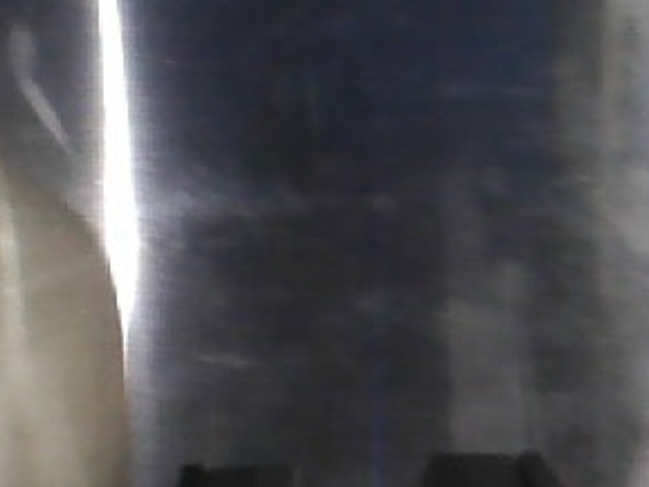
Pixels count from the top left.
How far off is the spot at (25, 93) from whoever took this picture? 0.280 m
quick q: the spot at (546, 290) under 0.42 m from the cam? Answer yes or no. yes
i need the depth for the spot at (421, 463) 0.242 m
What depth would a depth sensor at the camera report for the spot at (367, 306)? 0.254 m
